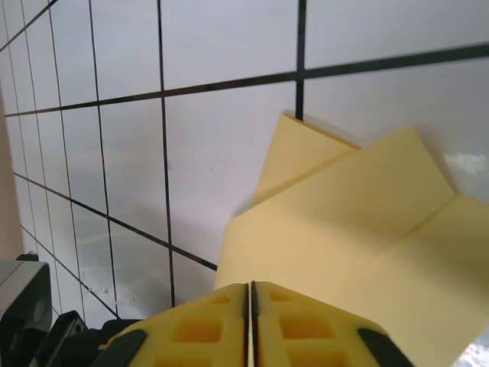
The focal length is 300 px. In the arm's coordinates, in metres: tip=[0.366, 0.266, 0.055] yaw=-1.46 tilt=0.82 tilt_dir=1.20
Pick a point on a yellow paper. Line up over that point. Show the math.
Yellow paper: at (302, 240)
Spot straight below the gripper: (323, 259)
Offset right in the image: about -0.009 m
Offset up in the image: about 0.006 m
Image right, in the arm's axes = (cos(yaw), sin(yaw)) = (cos(-1.46), sin(-1.46)) = (0.111, -0.994)
Image up, in the arm's axes = (-sin(yaw), cos(yaw)) = (0.994, 0.111)
Move = offset right * image right + offset up * image up = -0.009 * (0.111, -0.994) + 0.006 * (0.994, 0.111) = (0.005, 0.010) m
Target = tip + move = (0.366, 0.266) + (0.005, 0.010) = (0.371, 0.276) m
Length of the move = sqrt(0.005^2 + 0.010^2) = 0.011 m
Lined up before moving (within 0.02 m)? 0.011 < 0.02, so yes
